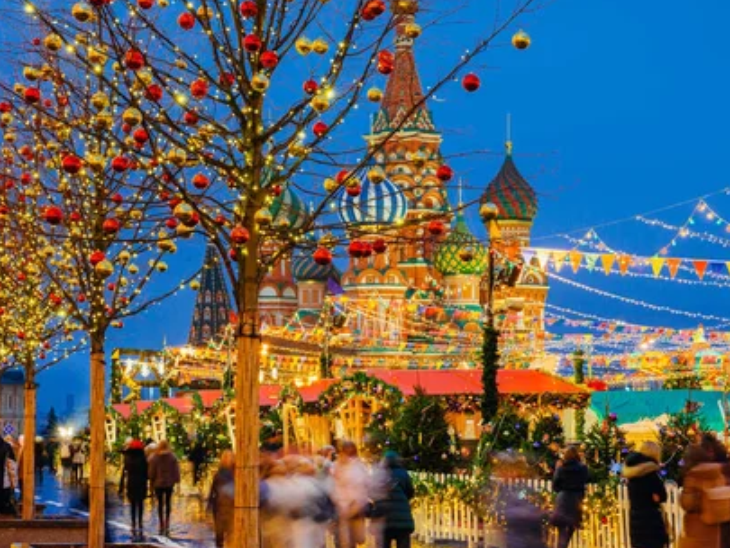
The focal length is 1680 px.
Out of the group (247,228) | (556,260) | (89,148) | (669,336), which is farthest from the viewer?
(669,336)

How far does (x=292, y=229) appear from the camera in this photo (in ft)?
33.0

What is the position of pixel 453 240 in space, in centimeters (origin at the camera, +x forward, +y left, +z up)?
(1073, -56, 21)

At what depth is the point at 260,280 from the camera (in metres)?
10.4

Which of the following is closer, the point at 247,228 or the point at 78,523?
the point at 247,228

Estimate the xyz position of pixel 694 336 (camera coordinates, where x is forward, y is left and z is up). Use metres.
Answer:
(58.41, -11.43, -2.16)

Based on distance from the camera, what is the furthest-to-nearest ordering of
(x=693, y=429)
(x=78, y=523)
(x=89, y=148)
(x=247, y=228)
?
1. (x=693, y=429)
2. (x=78, y=523)
3. (x=89, y=148)
4. (x=247, y=228)

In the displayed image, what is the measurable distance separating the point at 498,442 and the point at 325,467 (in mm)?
6250

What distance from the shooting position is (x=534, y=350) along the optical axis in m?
74.1

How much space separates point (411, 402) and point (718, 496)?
12.8 metres

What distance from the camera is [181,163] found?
11009 mm

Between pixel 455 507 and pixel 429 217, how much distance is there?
50.3 feet

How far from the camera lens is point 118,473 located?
57109 mm

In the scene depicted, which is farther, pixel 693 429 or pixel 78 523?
pixel 693 429

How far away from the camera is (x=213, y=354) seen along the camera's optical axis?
240 ft

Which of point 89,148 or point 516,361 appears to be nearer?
point 89,148

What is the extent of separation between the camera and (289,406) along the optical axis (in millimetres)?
33755

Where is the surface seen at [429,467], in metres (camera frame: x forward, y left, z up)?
(27.43, -1.06, -3.16)

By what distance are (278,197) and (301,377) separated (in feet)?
182

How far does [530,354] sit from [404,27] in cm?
5906

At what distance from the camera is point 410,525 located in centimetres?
1829

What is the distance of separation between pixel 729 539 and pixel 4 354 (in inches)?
477

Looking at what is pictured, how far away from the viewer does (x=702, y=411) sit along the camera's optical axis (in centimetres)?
4766
